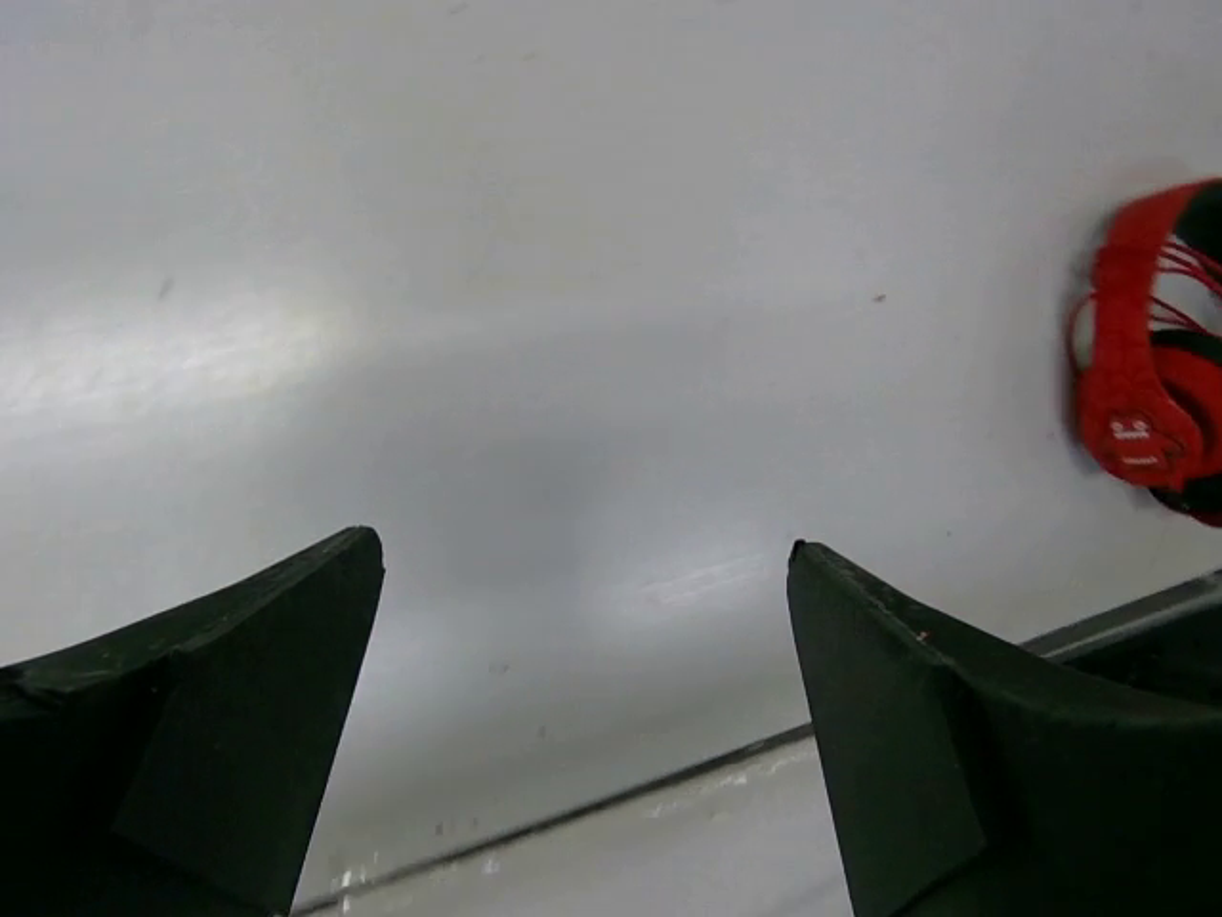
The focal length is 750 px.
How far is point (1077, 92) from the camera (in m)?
0.43
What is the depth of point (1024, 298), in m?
0.44
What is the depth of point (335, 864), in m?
0.33
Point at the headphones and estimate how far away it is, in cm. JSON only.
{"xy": [1148, 392], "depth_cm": 39.5}
